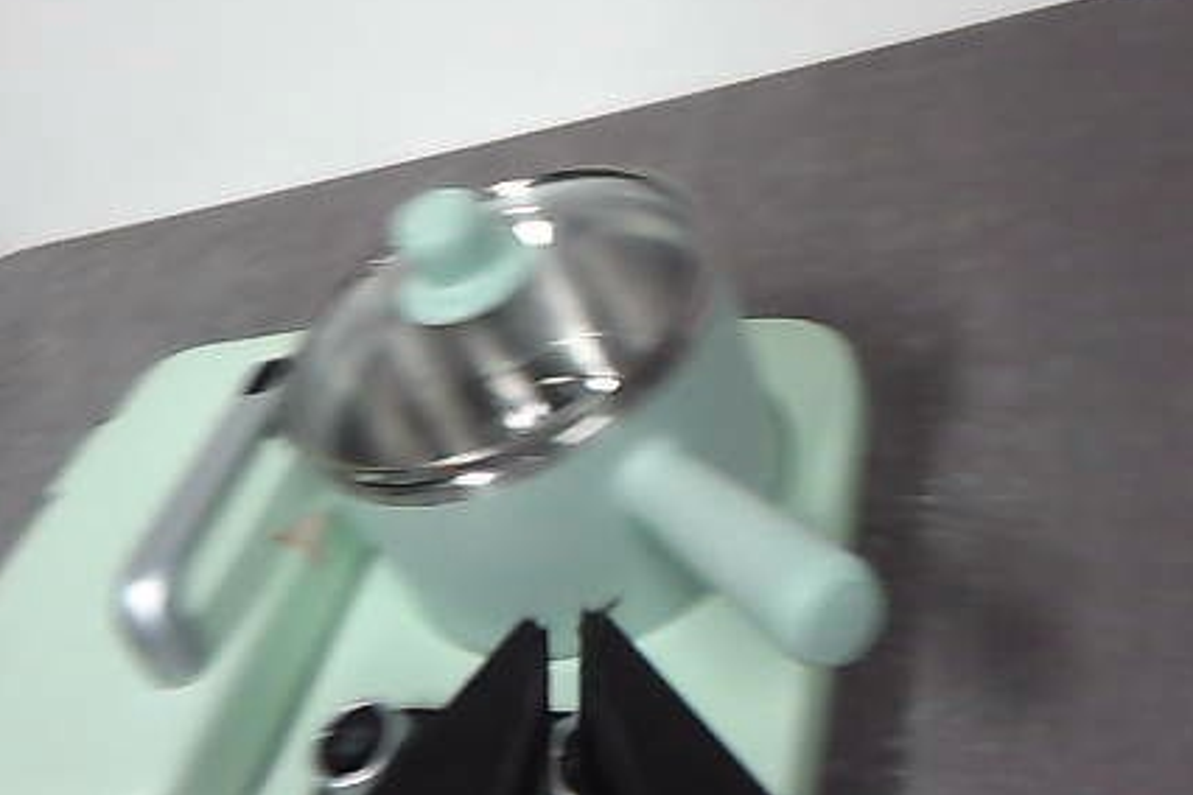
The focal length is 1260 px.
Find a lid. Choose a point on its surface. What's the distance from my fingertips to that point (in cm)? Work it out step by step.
Where the fingertips would meet: pixel (567, 660), depth ≈ 12.3 cm
Lid: pixel (539, 303), depth ≈ 42.6 cm
Ahead = object depth − fingertip depth = 42.6 − 12.3 = 30.3 cm
Right of the fingertips ≈ -0.7 cm
Down from the fingertips ≈ -4.8 cm
Total distance = √(ahead² + right² + down²) = √(30.3² + (-0.7)² + (-4.8)²) = 30.7 cm
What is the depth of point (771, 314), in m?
0.603
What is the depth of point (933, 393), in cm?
51.9
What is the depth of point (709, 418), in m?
0.387
